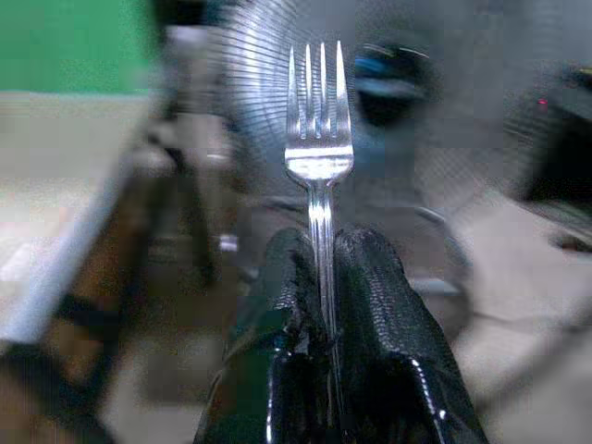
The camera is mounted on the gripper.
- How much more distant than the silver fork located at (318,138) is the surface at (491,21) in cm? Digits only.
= 26.5
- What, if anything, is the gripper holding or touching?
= The gripper is holding a silver fork.
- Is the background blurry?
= Yes, it is blurry.
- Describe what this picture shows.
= Black gripper fingers hold a metal fork with its tines pointing up, in front of a blurred background with a round ribbed object and a patch of green.
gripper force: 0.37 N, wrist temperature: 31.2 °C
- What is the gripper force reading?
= The gripper force reading is 0.37 N.
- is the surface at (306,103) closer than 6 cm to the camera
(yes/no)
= no
